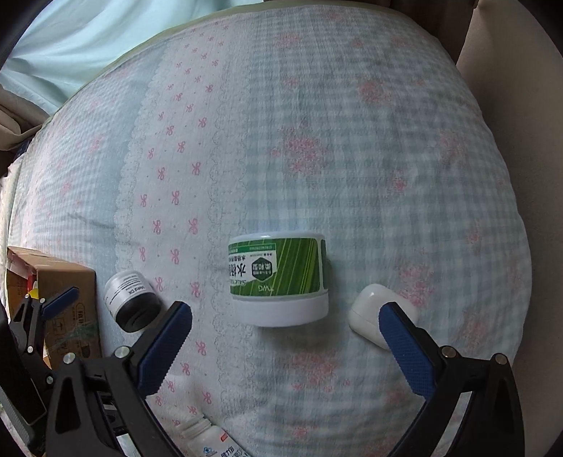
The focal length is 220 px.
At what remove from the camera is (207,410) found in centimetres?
17.0

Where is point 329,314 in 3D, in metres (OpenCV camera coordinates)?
(0.041, 0.072, 0.172)

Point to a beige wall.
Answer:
(529,121)

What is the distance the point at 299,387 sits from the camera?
16.3 cm

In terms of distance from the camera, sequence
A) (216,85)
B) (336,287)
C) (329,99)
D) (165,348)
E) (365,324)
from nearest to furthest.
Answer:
(165,348)
(365,324)
(336,287)
(329,99)
(216,85)

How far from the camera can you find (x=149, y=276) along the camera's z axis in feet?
0.673

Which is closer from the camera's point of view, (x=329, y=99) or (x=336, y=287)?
(x=336, y=287)

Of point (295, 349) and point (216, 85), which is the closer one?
point (295, 349)

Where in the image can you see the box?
[67, 281]

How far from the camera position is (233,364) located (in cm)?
17.7

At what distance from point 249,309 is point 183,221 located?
0.127 metres

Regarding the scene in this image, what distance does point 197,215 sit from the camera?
0.673 ft

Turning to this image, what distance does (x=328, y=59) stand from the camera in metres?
0.217

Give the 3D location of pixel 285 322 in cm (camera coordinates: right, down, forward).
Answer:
(0.2, 5.4, 11.8)

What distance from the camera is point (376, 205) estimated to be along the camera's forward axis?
17.9cm

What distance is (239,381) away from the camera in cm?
17.3

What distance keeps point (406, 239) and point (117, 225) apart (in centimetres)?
31.6

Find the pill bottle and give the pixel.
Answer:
(208, 445)

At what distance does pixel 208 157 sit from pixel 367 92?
189mm

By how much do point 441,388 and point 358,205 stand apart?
0.517ft
